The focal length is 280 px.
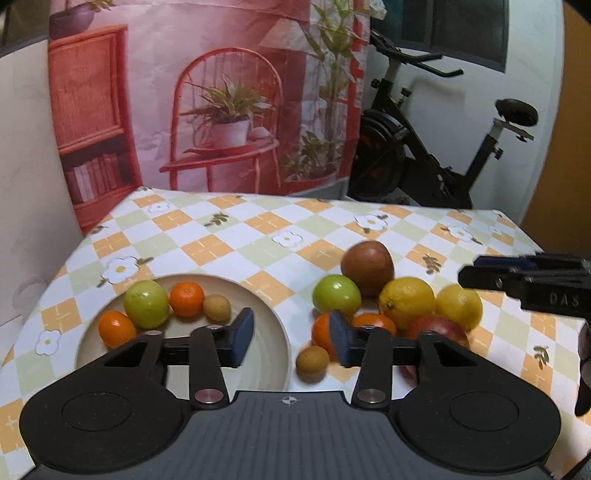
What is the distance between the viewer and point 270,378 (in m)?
0.207

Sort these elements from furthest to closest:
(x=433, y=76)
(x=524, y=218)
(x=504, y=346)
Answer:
(x=433, y=76) > (x=524, y=218) > (x=504, y=346)

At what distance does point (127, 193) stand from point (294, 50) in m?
0.751

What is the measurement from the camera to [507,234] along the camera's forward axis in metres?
0.465

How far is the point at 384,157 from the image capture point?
4.314 feet

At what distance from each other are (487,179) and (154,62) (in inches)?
61.20

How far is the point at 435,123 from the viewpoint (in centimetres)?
126.6

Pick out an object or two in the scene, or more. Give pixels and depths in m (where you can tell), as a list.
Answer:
- green apple (146,303): 0.225 m
- exercise bike (422,150): 1.157 m
- red apple (438,331)
- small brown fruit (312,363): 0.211 m
- printed backdrop (222,96): 0.739 m
- brown-red apple (368,268): 0.278 m

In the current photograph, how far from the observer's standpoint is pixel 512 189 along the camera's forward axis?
3.492ft

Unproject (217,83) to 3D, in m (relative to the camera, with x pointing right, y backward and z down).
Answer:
(-0.220, -0.703, -0.499)

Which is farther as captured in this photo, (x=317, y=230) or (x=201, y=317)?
(x=317, y=230)

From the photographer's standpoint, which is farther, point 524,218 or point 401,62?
point 401,62

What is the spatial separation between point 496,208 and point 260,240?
1418mm

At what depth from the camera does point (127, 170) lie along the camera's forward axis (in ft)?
2.113

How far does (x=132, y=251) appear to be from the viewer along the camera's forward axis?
350 millimetres

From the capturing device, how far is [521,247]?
1.396 ft

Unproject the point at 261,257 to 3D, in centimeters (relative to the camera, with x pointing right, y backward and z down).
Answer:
(-3.8, -36.0, 1.4)

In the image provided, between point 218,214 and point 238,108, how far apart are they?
53.8cm
